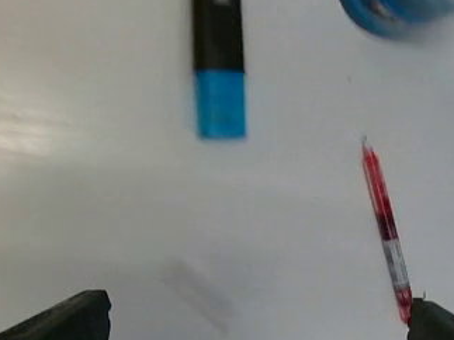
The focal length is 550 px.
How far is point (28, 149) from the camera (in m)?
0.26
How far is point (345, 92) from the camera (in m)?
0.32
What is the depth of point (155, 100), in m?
0.28
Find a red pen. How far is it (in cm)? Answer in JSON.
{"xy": [378, 191], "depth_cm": 33.2}
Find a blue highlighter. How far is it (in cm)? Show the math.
Location: (218, 58)
Opposite edges: (194, 31), (242, 30)
Size in the image = √((242 - 194)² + (31 - 30)²) = 48 px
True size ≈ 2.4 cm
Depth = focal length · true size / size in the image = 550 · 2.4 / 48 = 27.5 cm
